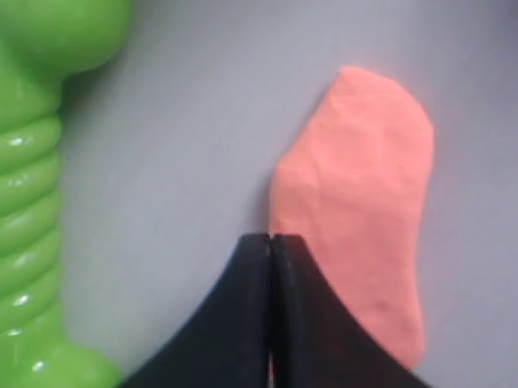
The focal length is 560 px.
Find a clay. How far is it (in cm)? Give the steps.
Position in the image: (349, 182)
Opposite edges: (270, 211), (419, 219)
Apparent span = √((419 − 270)² + (219 − 211)²) = 149 px
Physical span ≈ 3.6 cm
Distance from the camera = focal length × physical span ÷ apparent span = 560 × 3.6 ÷ 149 = 13.5 cm
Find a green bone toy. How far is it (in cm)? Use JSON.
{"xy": [22, 22], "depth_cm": 12.1}
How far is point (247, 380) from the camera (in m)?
0.067
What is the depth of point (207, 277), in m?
0.151
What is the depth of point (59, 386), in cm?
13.5
